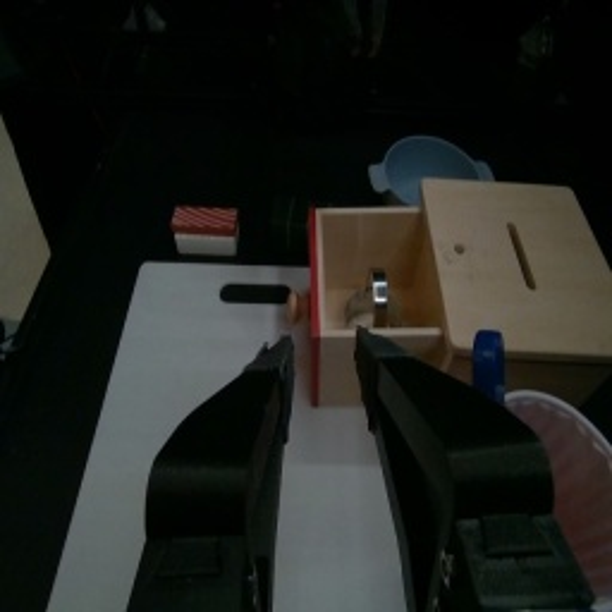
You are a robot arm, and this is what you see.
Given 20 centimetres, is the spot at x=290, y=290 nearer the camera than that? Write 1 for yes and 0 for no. 0
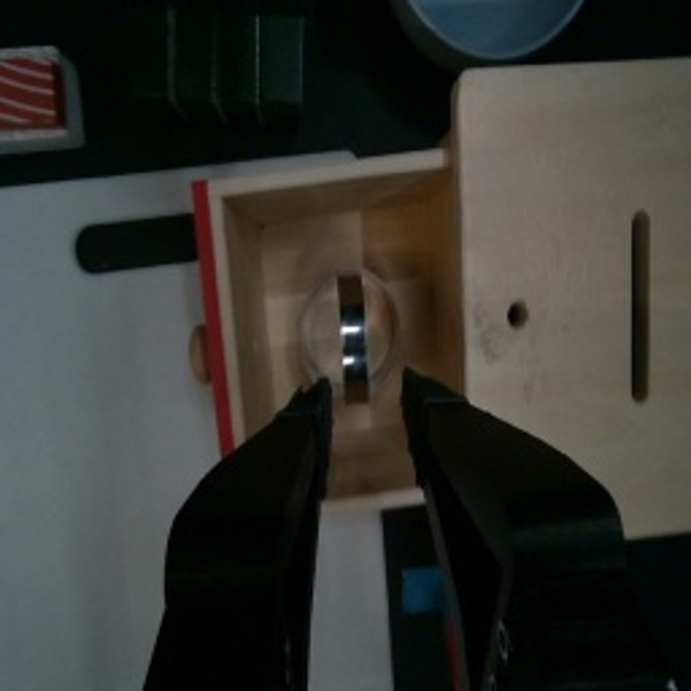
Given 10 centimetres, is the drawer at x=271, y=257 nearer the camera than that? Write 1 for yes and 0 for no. 0
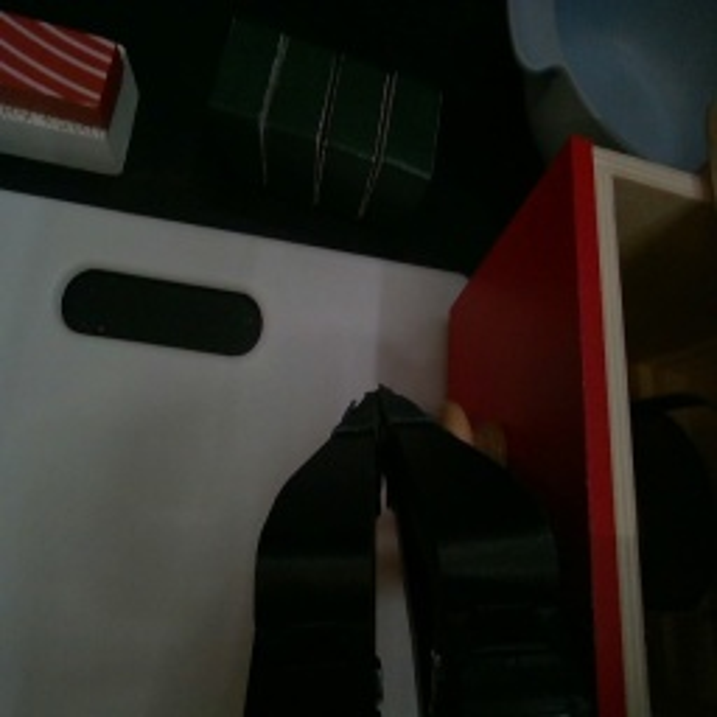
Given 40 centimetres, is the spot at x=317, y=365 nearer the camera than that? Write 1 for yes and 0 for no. 1
